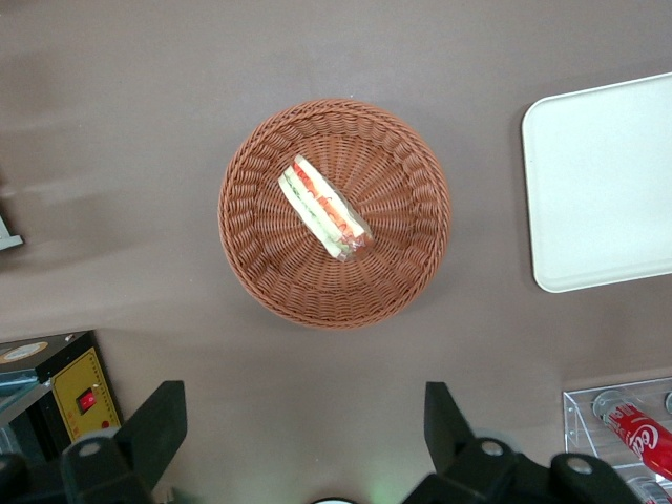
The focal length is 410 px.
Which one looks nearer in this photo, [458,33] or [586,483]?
[586,483]

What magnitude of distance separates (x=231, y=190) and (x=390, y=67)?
0.256 metres

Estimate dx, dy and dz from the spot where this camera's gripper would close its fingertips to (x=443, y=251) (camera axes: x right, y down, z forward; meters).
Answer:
(0.146, -0.060, 0.356)

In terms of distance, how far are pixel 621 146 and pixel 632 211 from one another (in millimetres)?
91

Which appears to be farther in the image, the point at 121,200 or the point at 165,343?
the point at 165,343

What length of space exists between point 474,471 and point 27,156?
0.679 m

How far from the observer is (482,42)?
509 mm

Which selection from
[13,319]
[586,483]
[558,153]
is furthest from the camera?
[13,319]

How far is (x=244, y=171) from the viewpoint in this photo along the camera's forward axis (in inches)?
20.14

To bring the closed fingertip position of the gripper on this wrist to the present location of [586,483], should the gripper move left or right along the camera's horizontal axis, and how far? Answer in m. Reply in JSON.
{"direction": "right", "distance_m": 0.067}

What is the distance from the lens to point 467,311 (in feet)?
1.957

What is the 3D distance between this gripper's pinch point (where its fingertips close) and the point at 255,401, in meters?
0.524

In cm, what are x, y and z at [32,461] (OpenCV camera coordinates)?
(-37.5, 25.0, 49.7)

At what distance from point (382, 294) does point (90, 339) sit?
0.442 metres

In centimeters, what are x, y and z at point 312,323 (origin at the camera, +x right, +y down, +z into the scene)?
(-3.6, 8.9, 54.9)

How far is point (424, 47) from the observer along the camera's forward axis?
1.681ft

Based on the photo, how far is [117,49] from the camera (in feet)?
1.711

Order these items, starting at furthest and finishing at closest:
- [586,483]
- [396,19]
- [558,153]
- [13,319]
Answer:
[13,319], [558,153], [396,19], [586,483]

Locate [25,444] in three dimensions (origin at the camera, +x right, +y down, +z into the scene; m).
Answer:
(-0.380, 0.227, 0.493)

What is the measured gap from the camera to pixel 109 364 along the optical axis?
2.076 ft

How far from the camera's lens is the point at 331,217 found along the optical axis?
0.459 meters

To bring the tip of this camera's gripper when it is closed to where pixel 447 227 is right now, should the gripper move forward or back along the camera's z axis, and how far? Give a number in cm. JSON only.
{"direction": "forward", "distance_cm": 34.7}

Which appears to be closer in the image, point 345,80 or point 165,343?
point 345,80

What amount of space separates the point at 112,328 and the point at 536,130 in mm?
668

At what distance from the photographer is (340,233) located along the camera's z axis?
44.5 centimetres

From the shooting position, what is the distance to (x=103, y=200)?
570 millimetres

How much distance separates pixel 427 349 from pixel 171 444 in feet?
1.700
